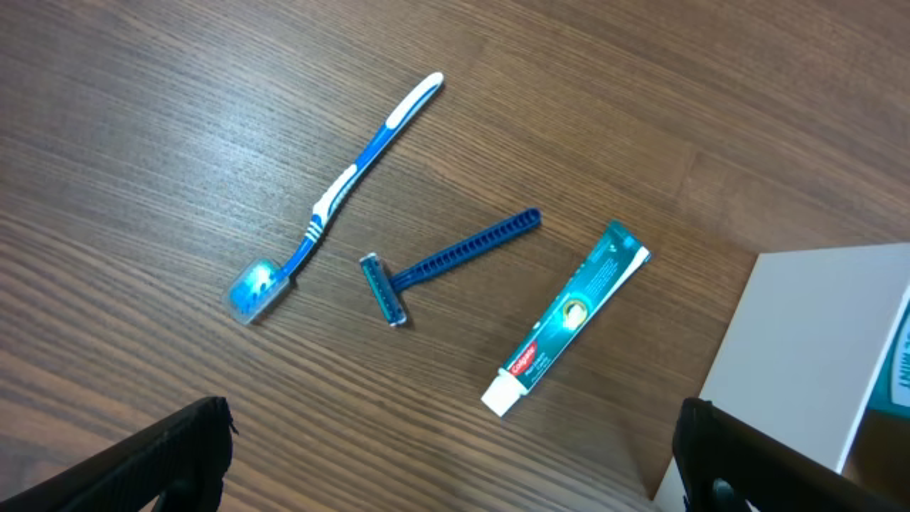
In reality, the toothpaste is 0.024 m wide.
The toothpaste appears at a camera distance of 0.295 m.
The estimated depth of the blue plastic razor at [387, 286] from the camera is 0.268 m.
